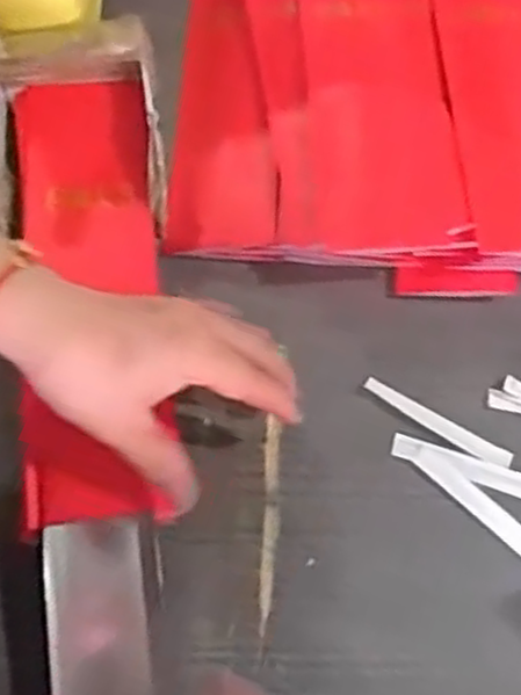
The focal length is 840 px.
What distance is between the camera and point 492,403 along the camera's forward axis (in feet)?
1.65

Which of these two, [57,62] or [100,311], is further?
[57,62]

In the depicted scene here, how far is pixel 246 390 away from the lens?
42.9 cm

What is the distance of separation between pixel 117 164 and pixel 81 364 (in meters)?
0.20

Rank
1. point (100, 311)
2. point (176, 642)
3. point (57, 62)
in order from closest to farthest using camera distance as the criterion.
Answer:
1. point (100, 311)
2. point (176, 642)
3. point (57, 62)

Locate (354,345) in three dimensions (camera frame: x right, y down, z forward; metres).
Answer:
(0.058, -0.002, 0.515)

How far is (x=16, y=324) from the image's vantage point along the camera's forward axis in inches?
15.63

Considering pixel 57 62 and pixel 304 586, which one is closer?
pixel 304 586

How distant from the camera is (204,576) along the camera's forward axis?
47.0 centimetres

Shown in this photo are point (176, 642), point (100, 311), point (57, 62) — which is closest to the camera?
point (100, 311)

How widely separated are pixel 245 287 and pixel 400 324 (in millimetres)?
99

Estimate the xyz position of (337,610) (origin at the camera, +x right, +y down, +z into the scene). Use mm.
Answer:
(41, 135, 465)

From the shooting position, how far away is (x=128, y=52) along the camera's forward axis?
0.53 meters

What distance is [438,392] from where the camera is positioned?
505 millimetres

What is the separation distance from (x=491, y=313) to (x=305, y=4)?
252 mm

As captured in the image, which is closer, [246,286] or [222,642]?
[222,642]

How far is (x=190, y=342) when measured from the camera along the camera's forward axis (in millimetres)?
413

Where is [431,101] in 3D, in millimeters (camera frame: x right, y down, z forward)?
(115, -165, 542)

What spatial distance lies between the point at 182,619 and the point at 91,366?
0.479 ft

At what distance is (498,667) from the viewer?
455mm

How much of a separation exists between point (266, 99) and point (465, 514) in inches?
11.37

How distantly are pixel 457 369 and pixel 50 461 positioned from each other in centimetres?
23.7

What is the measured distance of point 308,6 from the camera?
564 millimetres
